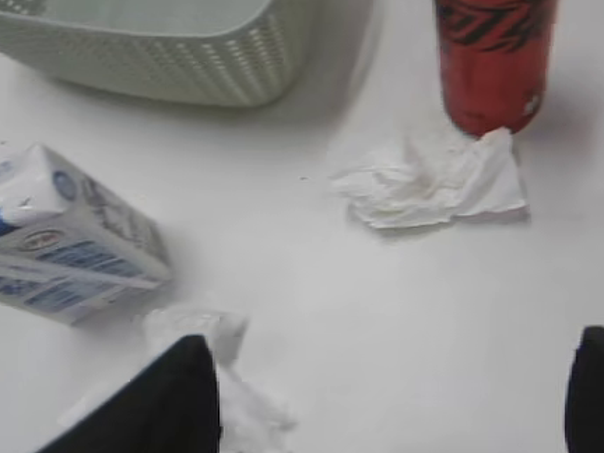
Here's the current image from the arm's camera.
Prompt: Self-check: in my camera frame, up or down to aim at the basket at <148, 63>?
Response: Up

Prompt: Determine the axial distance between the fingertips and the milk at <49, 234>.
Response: 17.1 centimeters

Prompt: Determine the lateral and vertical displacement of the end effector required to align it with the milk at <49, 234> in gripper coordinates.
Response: Left by 14.2 centimeters / down by 4.3 centimeters

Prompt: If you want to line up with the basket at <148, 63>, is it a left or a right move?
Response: Left

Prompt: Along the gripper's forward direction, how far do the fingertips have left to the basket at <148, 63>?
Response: 25.4 centimeters

